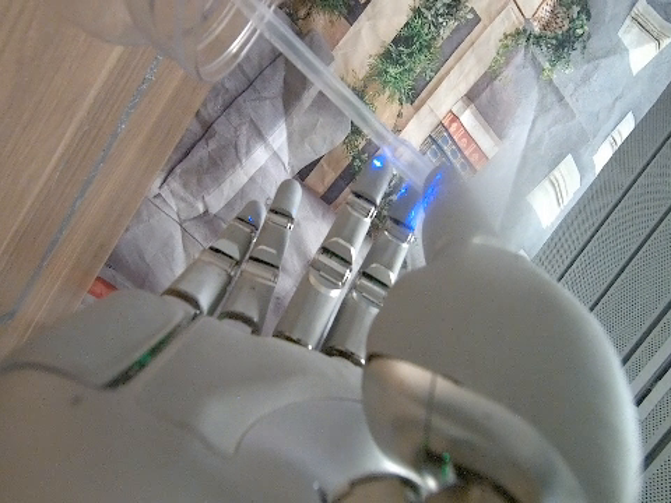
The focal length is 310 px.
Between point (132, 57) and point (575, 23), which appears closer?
point (132, 57)

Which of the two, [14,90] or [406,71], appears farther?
[406,71]

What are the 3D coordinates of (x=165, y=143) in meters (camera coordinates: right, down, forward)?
(-0.304, -0.178, 0.542)

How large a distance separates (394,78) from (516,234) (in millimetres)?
456

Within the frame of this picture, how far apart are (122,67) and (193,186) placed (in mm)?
340

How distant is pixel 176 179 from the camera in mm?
618

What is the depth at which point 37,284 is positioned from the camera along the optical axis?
387 mm

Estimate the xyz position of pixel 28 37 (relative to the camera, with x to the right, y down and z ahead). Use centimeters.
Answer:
(-19.7, -12.7, 19.1)

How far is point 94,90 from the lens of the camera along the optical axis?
0.279 m

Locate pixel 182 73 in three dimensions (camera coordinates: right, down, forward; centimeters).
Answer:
(-21.8, -23.3, 43.7)

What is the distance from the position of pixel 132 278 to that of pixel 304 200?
0.402m

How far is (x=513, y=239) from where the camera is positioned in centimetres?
81.1

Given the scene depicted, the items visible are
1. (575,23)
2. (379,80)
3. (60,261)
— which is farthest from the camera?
(575,23)

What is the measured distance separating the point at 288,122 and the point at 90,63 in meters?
0.436

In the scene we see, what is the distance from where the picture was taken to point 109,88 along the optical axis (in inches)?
11.84

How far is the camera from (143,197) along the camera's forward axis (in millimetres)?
593

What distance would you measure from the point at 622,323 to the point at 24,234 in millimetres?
1711

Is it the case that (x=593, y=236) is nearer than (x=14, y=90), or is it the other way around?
(x=14, y=90)

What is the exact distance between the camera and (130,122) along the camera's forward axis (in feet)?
1.234

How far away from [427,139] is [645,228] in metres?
1.273

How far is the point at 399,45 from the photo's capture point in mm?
656

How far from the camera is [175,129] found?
1.785 ft

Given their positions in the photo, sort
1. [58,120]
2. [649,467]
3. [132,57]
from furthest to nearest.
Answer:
1. [649,467]
2. [132,57]
3. [58,120]
